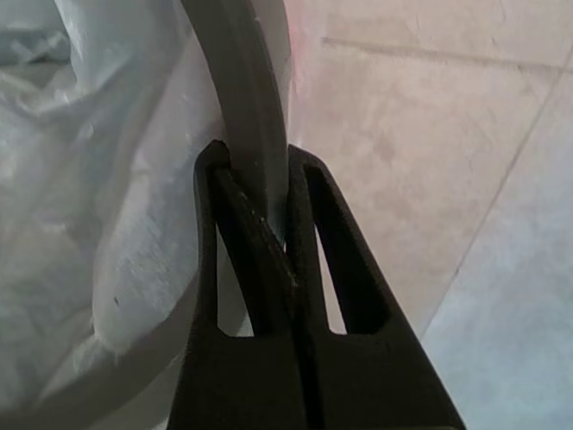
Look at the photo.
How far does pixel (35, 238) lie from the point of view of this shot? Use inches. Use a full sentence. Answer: The distance from the camera to pixel (35, 238) is 7.8 inches.
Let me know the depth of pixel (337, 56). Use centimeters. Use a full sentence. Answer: In this image, the depth of pixel (337, 56) is roughly 41.6 centimeters.
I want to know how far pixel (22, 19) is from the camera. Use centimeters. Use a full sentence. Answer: The camera is separated from pixel (22, 19) by 21.3 centimeters.
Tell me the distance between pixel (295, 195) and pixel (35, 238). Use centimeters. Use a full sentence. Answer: The segment joining pixel (295, 195) and pixel (35, 238) has a length of 13.0 centimeters.
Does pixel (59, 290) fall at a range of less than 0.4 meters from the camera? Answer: Yes
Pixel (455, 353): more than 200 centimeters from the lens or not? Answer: No
